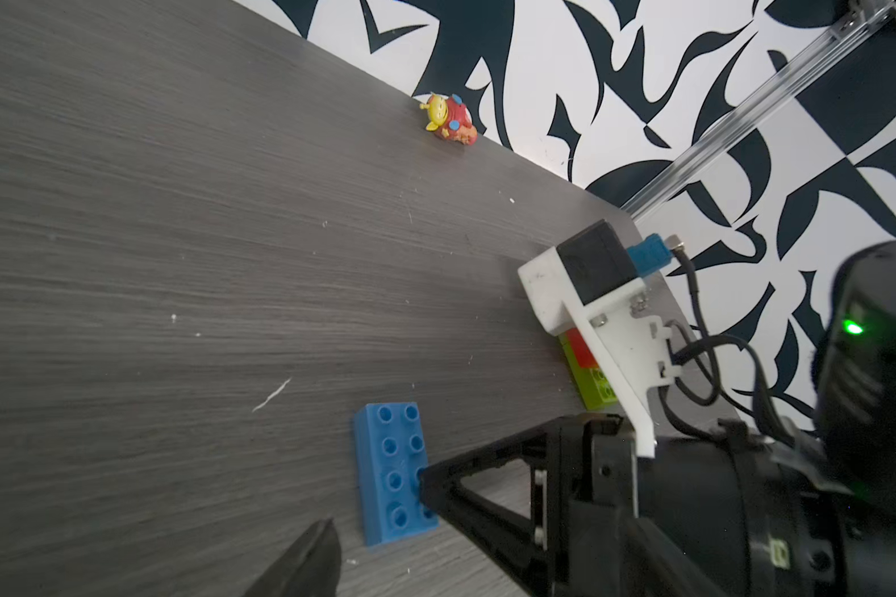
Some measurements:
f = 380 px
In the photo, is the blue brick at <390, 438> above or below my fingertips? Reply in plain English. The blue brick at <390, 438> appears above the fingertips in the photo.
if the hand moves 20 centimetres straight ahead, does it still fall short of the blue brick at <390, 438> nope
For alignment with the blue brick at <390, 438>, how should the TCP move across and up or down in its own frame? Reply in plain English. To line the gripper up with the blue brick at <390, 438> in its own frame, it should move 4.4 centimetres left and 5.2 centimetres down.
